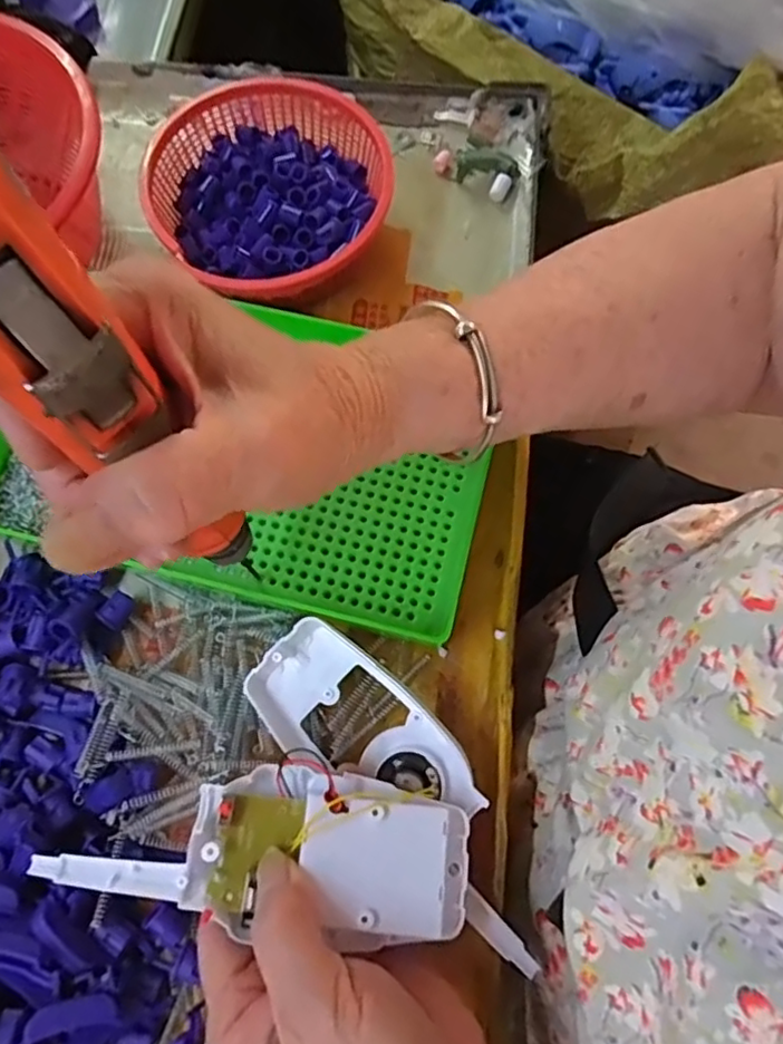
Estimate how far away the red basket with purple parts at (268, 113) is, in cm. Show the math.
Edge pixels: (139, 188), (393, 188)
Physical span ~ 14.5 cm
Span in pixels = 393 - 139 = 254 px
Focal length ~ 670 px
Depth = focal length * physical span / span in pixels = 670 * 14.5 / 254 = 38.2 cm
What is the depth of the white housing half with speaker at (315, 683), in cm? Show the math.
Edge pixels: (271, 648), (471, 818)
Physical span ~ 11.7 cm
Span in pixels = sqrt((471 - 271)**2 + (818 - 648)**2) = 262 px
Depth = focal length * physical span / span in pixels = 670 * 11.7 / 262 = 29.9 cm
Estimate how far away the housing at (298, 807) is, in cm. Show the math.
Edge pixels: (28, 873), (510, 930)
Physical span ~ 19.6 cm
Span in pixels = sqrt((510 - 28)**2 + (930 - 873)**2) = 485 px
Depth = focal length * physical span / span in pixels = 670 * 19.6 / 485 = 27.1 cm
